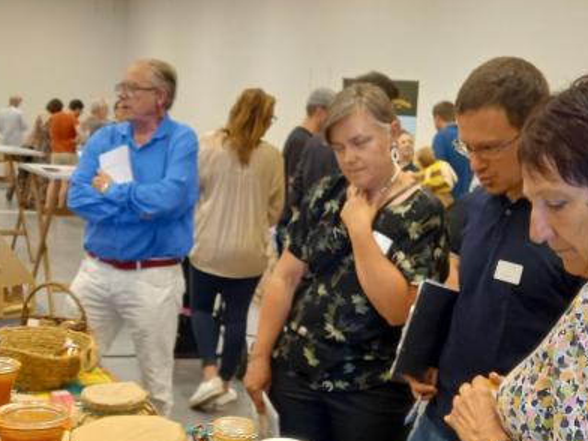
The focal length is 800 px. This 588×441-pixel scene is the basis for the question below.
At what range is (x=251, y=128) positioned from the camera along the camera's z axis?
12.4 feet

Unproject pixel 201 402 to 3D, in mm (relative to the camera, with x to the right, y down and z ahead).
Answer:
(-431, 855, 3746)

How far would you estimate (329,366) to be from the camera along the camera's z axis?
1.80 metres

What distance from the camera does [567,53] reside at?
556 cm

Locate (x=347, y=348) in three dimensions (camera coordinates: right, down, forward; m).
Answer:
(0.12, 0.29, 1.79)

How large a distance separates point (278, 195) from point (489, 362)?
8.42ft

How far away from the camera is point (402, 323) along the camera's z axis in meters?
1.75

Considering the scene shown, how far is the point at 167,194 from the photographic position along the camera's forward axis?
9.07 ft

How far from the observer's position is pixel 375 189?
1.78 meters

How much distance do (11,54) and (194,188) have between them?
12.5 metres

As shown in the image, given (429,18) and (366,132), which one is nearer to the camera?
(366,132)

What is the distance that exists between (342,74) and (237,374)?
4.89m

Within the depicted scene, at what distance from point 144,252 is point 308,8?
6809mm

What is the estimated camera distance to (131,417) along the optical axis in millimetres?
993

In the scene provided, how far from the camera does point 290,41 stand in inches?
373

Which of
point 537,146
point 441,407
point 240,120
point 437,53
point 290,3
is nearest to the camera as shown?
point 537,146

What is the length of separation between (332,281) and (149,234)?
1.16 meters

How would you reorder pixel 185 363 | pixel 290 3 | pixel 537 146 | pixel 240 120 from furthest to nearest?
pixel 290 3 → pixel 185 363 → pixel 240 120 → pixel 537 146

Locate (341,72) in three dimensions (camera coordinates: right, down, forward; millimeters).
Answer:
(501, -1548, 8519)

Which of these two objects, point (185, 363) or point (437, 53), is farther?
point (437, 53)

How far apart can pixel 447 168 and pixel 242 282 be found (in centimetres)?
125

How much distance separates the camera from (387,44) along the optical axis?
7.73 m

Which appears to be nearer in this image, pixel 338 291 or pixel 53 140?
pixel 338 291
